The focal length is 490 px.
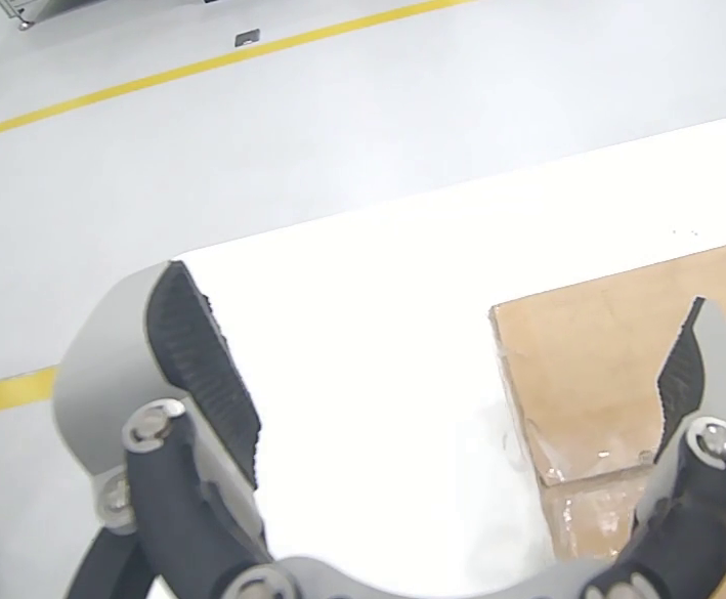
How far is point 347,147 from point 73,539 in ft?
4.259

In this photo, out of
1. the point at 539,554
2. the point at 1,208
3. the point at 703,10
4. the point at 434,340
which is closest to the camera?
the point at 539,554

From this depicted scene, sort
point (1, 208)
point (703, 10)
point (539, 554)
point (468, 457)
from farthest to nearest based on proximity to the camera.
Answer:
1. point (1, 208)
2. point (703, 10)
3. point (468, 457)
4. point (539, 554)

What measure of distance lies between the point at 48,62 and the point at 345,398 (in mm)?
2896

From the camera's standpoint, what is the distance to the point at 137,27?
2.569 m

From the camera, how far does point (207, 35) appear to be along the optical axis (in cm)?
235.7

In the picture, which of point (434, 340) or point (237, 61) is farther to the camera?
point (237, 61)

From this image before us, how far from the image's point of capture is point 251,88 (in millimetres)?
2023

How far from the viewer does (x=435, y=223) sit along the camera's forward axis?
0.575 meters

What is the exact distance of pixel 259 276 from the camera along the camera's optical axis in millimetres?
607

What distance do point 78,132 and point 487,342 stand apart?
2.233 meters

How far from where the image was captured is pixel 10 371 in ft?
4.946

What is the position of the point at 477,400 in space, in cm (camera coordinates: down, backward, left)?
(9.5, -44.9, -10.6)

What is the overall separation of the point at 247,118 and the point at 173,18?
1.090 m

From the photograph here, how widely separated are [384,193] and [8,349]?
46.87 inches

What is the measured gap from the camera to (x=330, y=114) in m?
1.806

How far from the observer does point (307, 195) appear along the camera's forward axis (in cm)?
159.5

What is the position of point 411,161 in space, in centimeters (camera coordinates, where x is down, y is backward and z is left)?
(-44.5, -155.8, -15.4)

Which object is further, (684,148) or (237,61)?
(237,61)

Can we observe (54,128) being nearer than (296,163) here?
No

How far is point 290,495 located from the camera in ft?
1.493

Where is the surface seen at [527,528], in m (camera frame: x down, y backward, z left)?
(0.185, -0.380, -0.131)

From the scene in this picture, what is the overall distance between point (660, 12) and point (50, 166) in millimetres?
2453
